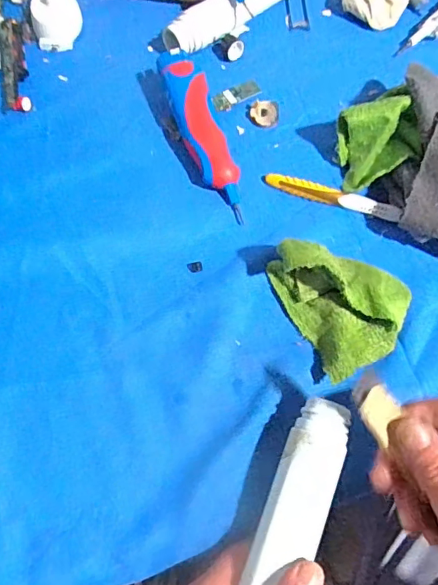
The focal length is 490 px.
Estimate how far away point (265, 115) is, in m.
0.43
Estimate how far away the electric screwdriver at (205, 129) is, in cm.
40.4
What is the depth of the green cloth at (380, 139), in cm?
39.4
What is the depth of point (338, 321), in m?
0.32
